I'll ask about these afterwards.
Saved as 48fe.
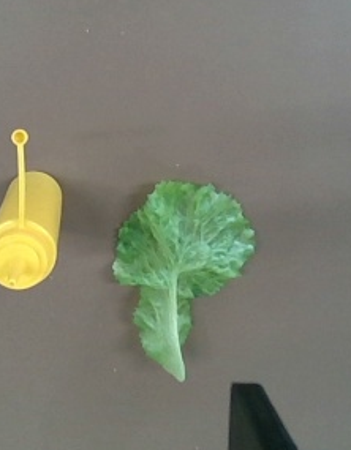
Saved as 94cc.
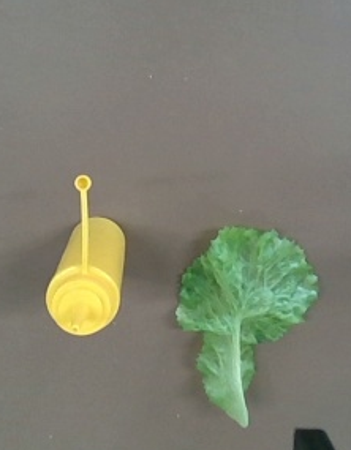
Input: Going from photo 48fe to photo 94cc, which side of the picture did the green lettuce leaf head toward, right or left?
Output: right
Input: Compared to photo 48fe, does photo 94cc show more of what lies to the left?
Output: yes
